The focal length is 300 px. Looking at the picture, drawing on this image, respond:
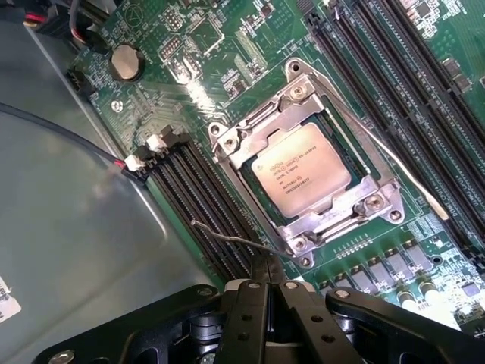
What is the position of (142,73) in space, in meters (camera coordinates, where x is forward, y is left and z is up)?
(0.182, 0.061, 0.069)

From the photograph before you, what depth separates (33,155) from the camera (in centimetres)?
14.5

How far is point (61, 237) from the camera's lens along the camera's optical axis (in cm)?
13.4

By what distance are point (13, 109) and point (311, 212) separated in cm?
16.1

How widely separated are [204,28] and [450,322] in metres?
0.210

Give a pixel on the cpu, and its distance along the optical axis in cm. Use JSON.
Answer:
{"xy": [301, 169], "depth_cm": 15.8}

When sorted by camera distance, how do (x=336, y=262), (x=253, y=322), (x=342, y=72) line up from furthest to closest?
(x=336, y=262) → (x=342, y=72) → (x=253, y=322)

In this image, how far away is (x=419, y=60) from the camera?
137 mm

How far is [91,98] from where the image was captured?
0.198 m

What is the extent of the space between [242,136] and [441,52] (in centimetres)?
10.3

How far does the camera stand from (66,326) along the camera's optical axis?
116 millimetres

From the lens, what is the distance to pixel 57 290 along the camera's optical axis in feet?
0.395

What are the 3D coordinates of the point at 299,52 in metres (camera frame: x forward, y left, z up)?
(0.154, -0.030, 0.069)

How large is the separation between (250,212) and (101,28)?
0.483ft

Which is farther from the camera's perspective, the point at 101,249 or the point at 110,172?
the point at 110,172

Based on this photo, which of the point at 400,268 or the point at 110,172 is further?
the point at 110,172

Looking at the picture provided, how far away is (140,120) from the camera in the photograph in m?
0.190

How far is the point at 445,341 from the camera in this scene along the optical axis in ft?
0.247
